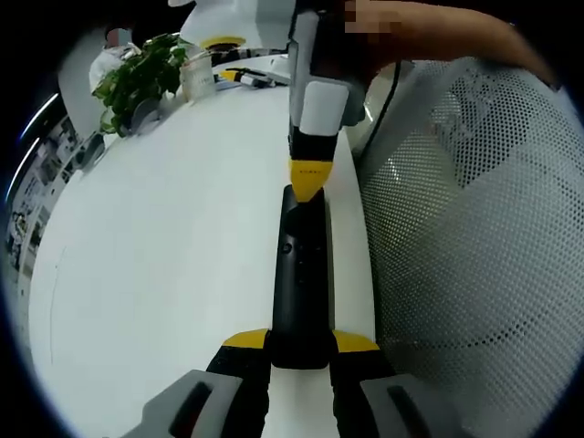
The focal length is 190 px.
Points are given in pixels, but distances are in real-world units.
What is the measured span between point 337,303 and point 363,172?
0.151 metres

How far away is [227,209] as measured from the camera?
0.594ft

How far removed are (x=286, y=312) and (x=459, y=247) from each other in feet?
0.393

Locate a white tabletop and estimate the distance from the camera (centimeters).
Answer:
(173,265), 15.0 centimeters

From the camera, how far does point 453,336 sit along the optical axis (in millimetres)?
84

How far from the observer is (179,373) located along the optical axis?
101 millimetres

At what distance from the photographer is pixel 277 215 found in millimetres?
175

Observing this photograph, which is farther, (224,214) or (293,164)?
(224,214)

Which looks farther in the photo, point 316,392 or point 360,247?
point 360,247

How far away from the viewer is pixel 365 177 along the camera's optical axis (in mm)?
205

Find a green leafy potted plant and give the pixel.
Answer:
[137, 78]

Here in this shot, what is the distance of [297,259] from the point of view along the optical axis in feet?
0.459

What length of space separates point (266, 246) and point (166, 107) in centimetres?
62.1

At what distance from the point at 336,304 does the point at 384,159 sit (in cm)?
14.8

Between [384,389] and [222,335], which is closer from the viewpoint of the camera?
[384,389]

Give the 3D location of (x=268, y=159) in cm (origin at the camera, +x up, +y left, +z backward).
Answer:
(9.0, 4.1, -21.8)

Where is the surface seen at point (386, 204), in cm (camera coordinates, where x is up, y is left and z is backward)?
(2.7, -8.0, -17.0)

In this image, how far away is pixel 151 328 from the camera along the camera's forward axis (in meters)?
0.118

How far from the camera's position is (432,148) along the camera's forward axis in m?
0.118
